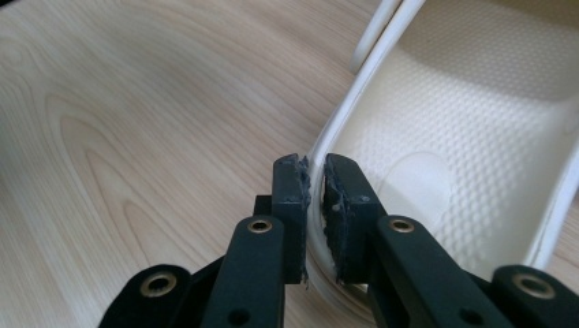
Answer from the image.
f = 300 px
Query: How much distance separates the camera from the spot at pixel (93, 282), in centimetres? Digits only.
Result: 14.3
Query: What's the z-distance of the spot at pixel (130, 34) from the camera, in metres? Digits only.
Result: 0.235
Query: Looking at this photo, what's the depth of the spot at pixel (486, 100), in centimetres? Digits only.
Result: 17.0
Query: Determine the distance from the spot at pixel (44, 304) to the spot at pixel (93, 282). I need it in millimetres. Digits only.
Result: 24
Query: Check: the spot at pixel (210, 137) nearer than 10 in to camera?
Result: Yes
